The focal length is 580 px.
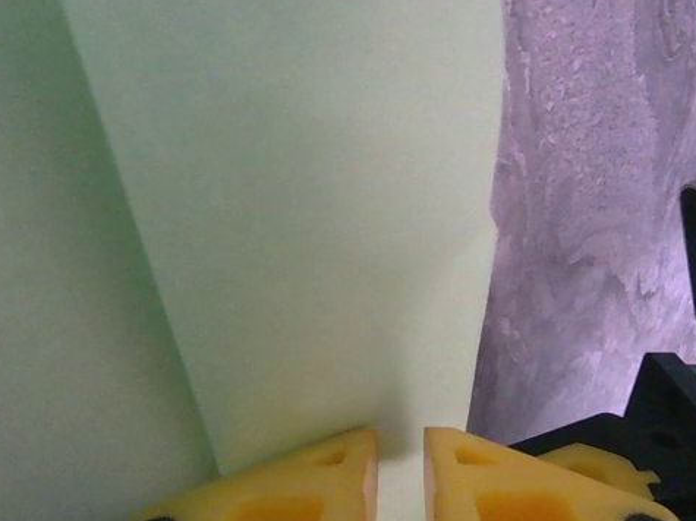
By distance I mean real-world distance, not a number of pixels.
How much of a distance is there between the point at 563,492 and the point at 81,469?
0.055 metres

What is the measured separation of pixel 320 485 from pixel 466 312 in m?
0.056

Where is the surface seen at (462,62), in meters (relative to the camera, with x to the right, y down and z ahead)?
(0.019, -0.032, 0.092)

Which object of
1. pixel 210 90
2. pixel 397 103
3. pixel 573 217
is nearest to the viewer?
pixel 210 90

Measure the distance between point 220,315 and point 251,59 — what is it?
31 mm

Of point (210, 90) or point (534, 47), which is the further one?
point (534, 47)

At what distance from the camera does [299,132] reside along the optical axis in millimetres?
72

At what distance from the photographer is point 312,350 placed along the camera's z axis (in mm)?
85

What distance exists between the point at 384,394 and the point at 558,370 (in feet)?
0.323

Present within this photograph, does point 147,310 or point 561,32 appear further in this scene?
point 561,32

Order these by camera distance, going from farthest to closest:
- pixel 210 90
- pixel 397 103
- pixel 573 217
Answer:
pixel 573 217, pixel 397 103, pixel 210 90

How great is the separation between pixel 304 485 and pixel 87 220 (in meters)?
0.040

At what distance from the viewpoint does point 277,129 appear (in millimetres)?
69

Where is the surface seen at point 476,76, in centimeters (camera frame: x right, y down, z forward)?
(2.2, -3.1, 9.6)

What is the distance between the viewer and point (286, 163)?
7.2 cm

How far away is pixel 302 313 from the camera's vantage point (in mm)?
82

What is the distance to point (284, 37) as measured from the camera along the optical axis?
0.066 m

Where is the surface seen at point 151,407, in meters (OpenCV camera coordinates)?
(-0.023, 0.017, 0.069)

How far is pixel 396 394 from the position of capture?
10.3 centimetres

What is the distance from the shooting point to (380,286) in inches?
3.61

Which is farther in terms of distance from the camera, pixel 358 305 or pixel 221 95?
pixel 358 305

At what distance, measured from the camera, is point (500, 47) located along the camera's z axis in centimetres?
9.9

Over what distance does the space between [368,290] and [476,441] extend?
27mm
